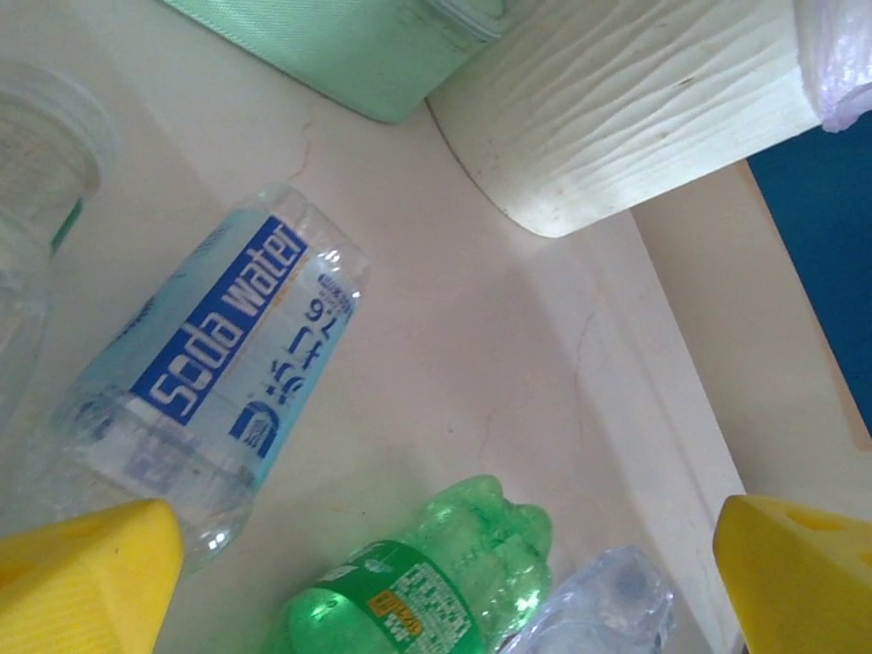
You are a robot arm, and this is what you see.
| the green bottle near [436, 586] left-right offset | 0.2 cm to the left |
| axial distance tip to the green bottle near [436, 586] | 5.1 cm |
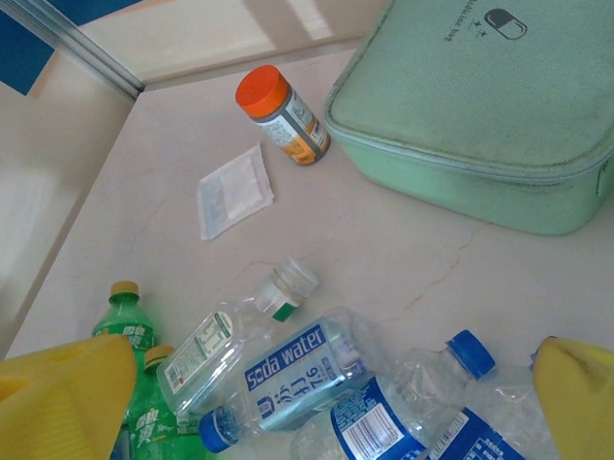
| the orange-capped jar left-right offset | 5.0 cm to the left |
| axial distance tip to the orange-capped jar | 32.4 cm |
